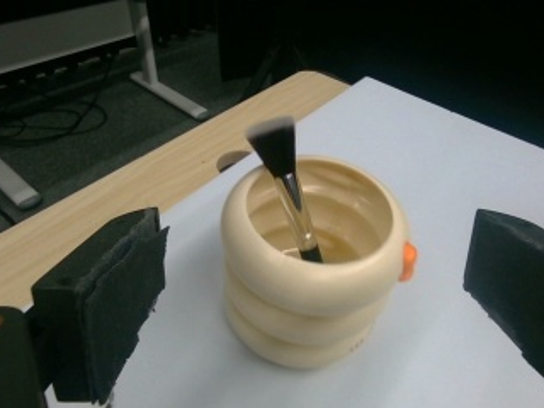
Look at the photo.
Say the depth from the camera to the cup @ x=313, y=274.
Close to 16.7 cm.
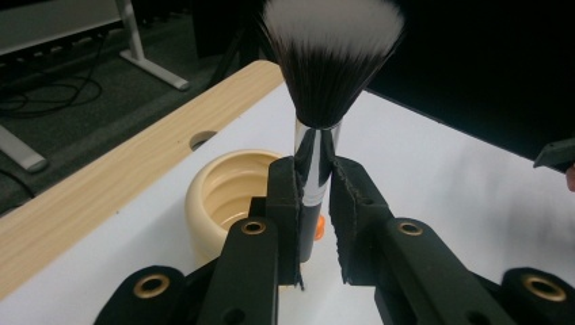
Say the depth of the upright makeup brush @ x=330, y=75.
Close to 7.6 cm.
